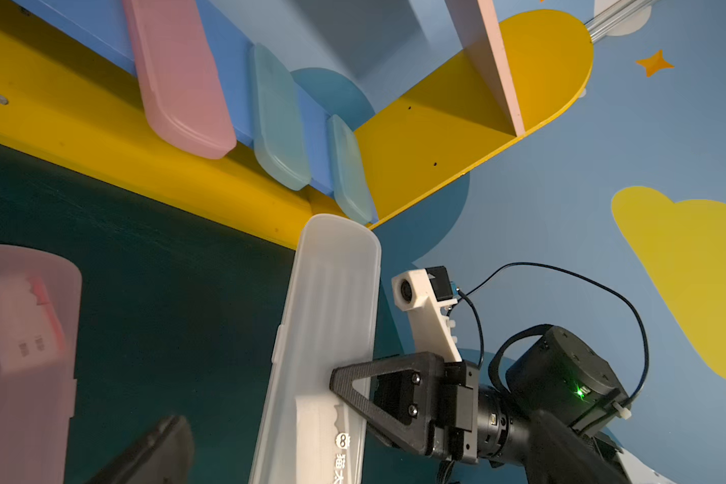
What's the distance between the gripper's fingertips and the pink case at (185, 105)? I need it in centimetres. Use a full sentence.
=> Right now, the pink case at (185, 105) is 26.9 centimeters from the gripper tips.
